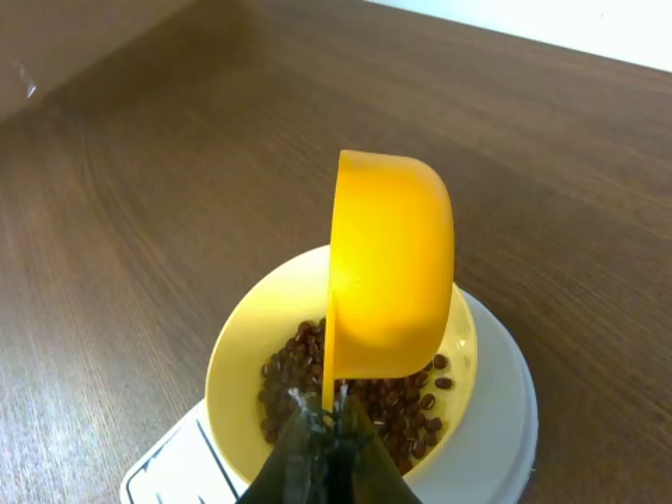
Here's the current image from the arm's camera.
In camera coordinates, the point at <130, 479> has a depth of 10.3 inches.
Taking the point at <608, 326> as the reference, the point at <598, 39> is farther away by 5.1 inches.
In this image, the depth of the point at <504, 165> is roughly 13.5 inches.
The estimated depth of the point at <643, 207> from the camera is 11.3 inches.
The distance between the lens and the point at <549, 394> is 9.3 inches.
